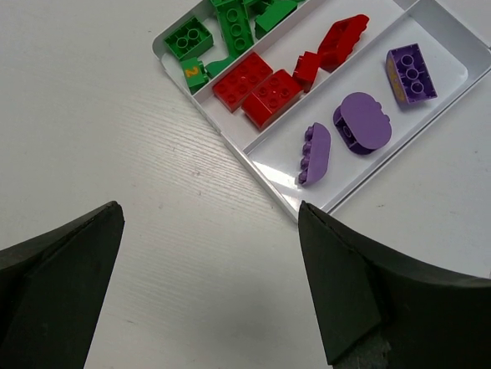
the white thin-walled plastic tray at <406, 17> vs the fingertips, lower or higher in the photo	higher
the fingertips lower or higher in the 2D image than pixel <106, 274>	higher
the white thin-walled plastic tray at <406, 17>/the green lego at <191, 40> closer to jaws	green lego
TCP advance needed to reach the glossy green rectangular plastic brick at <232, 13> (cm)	28
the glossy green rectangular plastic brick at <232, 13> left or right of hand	right
